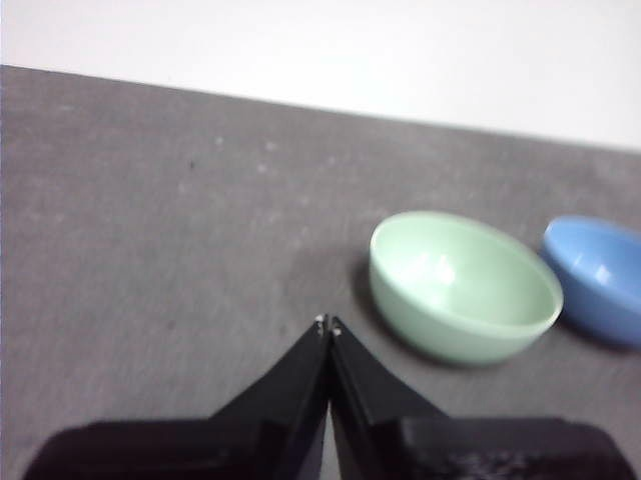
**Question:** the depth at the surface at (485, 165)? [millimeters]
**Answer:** 696 mm.

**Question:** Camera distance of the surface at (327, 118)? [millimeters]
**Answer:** 737 mm.

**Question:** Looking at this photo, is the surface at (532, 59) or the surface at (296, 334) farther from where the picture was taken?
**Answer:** The surface at (532, 59).

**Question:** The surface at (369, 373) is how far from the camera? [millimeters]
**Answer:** 95 mm.

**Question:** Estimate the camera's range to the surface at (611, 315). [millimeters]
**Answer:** 344 mm.

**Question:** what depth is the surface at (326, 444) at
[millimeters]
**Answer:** 248 mm.

